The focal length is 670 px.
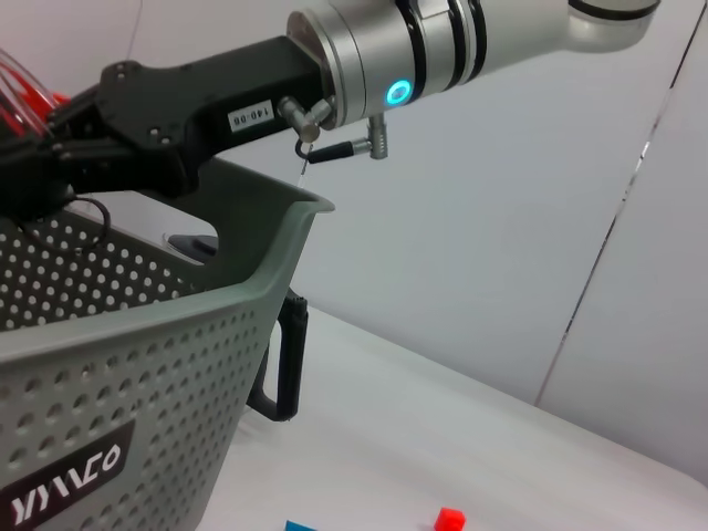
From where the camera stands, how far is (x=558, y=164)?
0.832m

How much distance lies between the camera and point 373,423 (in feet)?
2.010

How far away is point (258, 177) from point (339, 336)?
49.7 cm

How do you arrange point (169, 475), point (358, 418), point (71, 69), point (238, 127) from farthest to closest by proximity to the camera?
point (71, 69) > point (358, 418) > point (238, 127) > point (169, 475)

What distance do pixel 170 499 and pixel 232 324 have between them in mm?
82

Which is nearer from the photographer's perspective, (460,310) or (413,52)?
(413,52)

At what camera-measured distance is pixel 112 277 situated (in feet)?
1.356

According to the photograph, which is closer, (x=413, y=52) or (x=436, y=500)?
(x=413, y=52)

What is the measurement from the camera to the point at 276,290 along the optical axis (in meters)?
0.319

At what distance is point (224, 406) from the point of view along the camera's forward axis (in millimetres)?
316

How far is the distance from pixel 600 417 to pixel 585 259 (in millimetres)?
200

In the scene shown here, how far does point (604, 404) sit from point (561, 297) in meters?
0.144

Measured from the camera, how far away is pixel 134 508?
0.844 feet

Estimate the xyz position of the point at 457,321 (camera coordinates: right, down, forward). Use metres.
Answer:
(0.146, 0.068, 0.893)

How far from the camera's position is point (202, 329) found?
0.252m

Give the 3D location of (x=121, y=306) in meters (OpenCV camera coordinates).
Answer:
(-0.137, 0.023, 0.412)

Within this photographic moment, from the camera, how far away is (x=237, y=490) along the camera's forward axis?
16.66 inches

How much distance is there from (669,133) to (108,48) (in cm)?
67.0

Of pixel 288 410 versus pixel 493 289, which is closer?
pixel 288 410

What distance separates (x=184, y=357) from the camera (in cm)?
24.5

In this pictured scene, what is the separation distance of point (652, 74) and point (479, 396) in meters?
0.426

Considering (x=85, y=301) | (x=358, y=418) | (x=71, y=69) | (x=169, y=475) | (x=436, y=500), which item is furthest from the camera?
(x=71, y=69)

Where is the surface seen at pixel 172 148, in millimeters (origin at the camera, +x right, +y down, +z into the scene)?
(-78, -54, 302)
